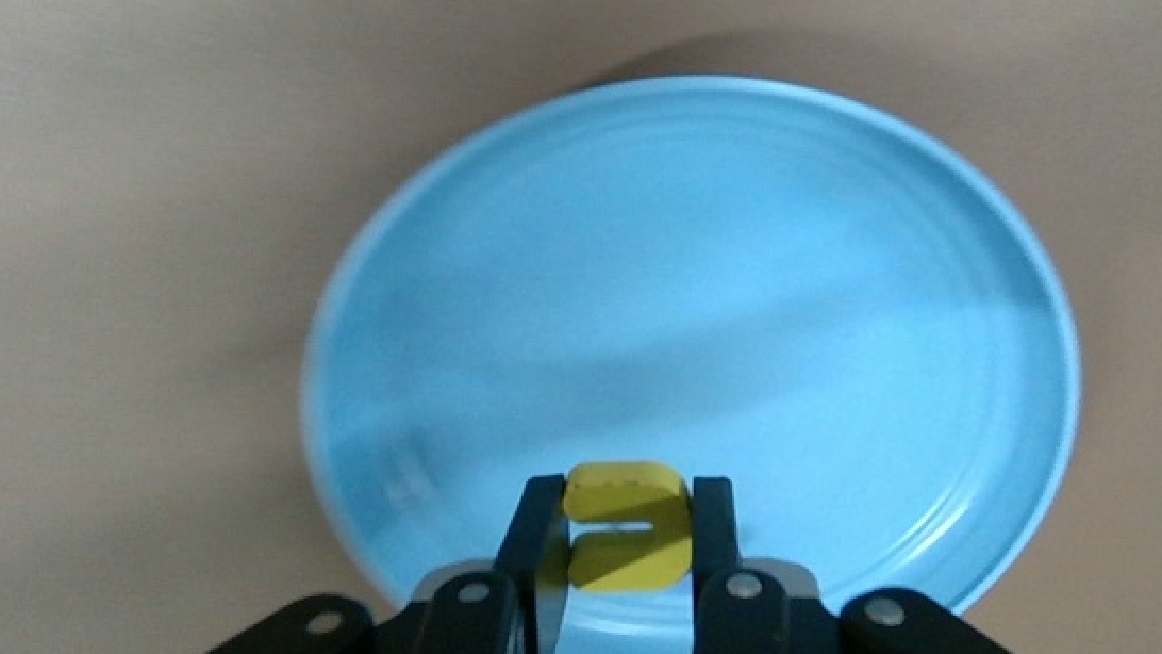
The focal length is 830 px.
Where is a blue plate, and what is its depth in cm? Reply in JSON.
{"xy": [748, 280], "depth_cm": 21.9}
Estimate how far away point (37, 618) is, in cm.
26.5
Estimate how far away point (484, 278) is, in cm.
21.5
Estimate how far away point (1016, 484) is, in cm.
22.9
